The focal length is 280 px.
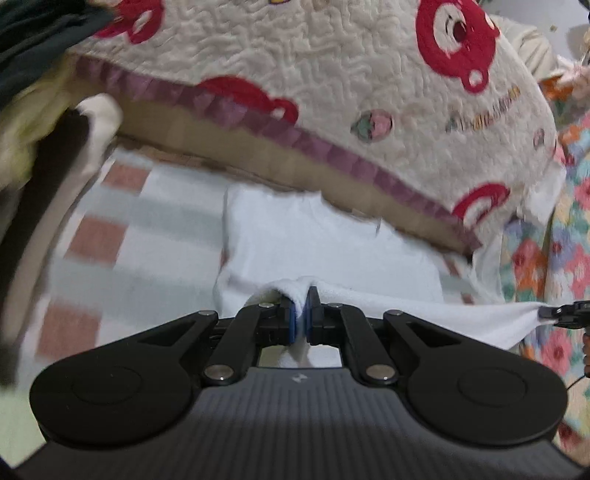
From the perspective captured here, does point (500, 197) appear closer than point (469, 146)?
No

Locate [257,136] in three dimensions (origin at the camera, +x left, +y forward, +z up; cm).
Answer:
(7.1, 45.7, 16.5)

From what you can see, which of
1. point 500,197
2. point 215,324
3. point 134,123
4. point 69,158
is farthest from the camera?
point 500,197

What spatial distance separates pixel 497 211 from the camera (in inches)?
25.78

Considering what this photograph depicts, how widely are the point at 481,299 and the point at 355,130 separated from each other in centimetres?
63.5

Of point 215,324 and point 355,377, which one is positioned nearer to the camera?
point 355,377

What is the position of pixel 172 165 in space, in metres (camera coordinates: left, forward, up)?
(0.218, 0.430, 0.112)

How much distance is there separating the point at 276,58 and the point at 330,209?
0.307 meters

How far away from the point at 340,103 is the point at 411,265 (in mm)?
370

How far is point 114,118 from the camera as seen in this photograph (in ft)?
1.109

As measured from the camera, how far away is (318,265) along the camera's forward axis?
0.420 m

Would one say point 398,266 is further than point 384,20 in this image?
Yes

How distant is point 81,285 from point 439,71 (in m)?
0.641

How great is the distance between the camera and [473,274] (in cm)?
74.1

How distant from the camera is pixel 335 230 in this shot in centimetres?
51.4

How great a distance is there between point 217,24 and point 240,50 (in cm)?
5.8

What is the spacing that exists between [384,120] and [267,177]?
0.814ft

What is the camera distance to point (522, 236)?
66.5 centimetres

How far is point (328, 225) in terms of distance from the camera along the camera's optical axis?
0.511 metres

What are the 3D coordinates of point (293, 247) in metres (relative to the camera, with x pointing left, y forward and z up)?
(0.007, 0.419, -0.026)

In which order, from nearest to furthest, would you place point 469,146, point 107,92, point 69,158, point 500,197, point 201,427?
point 201,427, point 69,158, point 107,92, point 469,146, point 500,197

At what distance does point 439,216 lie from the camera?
0.649 metres

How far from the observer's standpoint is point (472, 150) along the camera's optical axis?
51.9 centimetres
